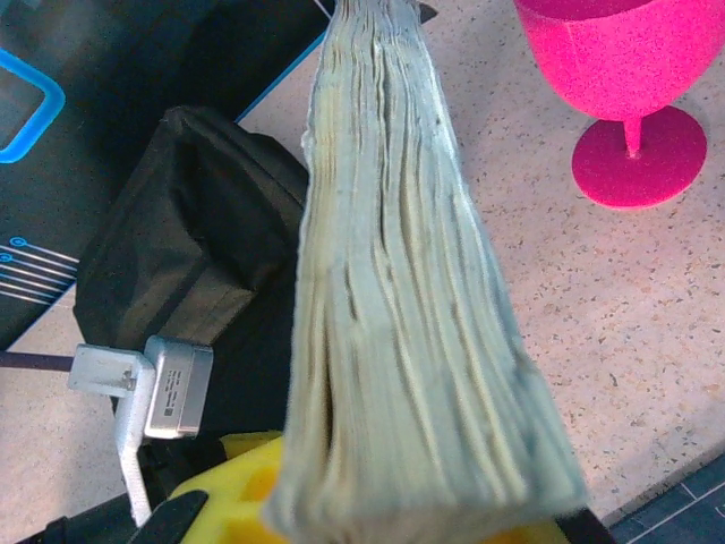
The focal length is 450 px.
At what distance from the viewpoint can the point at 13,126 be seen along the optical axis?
1.586 feet

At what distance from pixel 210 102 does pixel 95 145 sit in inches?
5.80

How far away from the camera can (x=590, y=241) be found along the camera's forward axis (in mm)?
287

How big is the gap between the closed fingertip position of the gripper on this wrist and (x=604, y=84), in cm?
17.2

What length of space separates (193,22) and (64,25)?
121 mm

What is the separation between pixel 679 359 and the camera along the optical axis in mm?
244

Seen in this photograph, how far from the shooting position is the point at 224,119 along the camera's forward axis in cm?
40.4

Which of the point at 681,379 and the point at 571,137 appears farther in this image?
the point at 571,137

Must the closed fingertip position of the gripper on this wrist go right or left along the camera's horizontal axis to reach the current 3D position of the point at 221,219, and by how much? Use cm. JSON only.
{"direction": "left", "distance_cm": 12.1}

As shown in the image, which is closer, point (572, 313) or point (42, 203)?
point (572, 313)

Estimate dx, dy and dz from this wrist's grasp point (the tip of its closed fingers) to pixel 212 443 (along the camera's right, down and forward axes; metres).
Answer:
(-0.082, 0.054, 0.142)

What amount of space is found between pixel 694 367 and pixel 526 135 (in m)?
0.192

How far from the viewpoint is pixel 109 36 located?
1.478ft

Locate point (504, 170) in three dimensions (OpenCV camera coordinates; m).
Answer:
(0.106, -0.080, 0.334)

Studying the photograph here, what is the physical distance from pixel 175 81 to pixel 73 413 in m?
0.432

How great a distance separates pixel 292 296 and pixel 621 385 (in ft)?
0.766

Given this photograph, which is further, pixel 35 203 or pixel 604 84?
pixel 35 203

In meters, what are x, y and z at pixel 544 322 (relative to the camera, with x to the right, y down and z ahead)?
(0.117, 0.030, 0.288)

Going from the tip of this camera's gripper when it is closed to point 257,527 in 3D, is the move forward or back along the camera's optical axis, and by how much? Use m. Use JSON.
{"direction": "back", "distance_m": 0.035}

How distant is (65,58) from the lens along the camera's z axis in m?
0.452

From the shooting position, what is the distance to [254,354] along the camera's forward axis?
14.28 inches

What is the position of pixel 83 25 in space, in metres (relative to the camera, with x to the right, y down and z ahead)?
(-0.279, -0.249, 0.435)

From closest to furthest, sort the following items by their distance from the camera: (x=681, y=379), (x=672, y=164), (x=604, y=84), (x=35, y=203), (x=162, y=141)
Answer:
1. (x=604, y=84)
2. (x=681, y=379)
3. (x=672, y=164)
4. (x=162, y=141)
5. (x=35, y=203)

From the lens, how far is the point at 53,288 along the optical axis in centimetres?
68.2

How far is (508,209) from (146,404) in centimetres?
26.2

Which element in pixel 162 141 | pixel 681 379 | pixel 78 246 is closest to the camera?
pixel 681 379

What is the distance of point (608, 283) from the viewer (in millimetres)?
274
